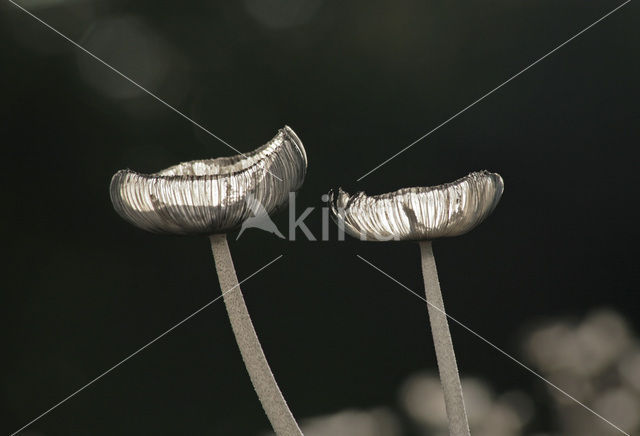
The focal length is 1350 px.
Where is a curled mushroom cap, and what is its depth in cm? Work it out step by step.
Location: (212, 188)
Edge pixels: (116, 210), (306, 166)
Apparent size = √((306 − 116)² + (210 − 166)²) = 195 px
Actual size ≈ 2.4 cm
Depth = focal length × actual size / apparent size = 1350 × 2.4 / 195 = 16.6 cm
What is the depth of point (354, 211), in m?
0.175
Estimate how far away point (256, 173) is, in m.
0.165
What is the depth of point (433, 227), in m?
0.173
